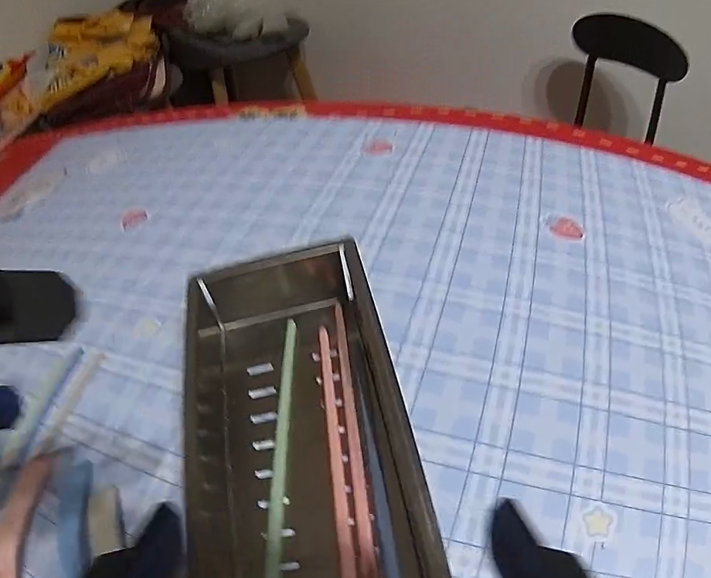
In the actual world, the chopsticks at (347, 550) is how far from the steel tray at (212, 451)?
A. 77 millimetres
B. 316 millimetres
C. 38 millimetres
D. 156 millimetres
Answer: A. 77 millimetres
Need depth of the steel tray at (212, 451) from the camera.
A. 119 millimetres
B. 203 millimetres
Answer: B. 203 millimetres
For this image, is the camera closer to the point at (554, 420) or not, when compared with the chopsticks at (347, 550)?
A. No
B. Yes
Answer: A. No
